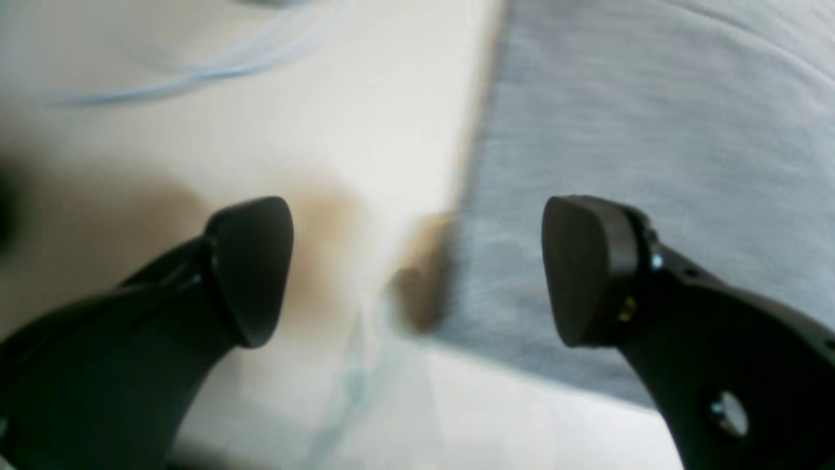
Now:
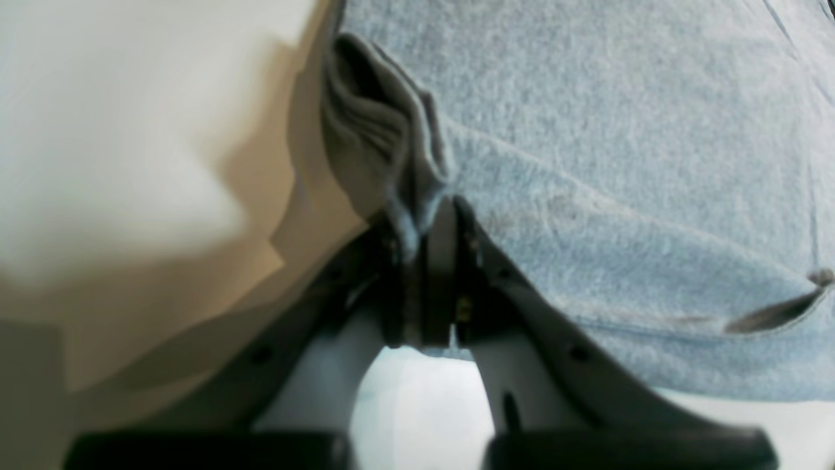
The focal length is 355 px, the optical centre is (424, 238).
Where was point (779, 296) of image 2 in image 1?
out of view
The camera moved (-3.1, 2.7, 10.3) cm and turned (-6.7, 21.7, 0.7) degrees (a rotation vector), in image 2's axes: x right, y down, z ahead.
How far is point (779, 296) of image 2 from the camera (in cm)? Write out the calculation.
In image 1: out of view, so can't triangulate
Depth by eye ≈ 19.8 cm
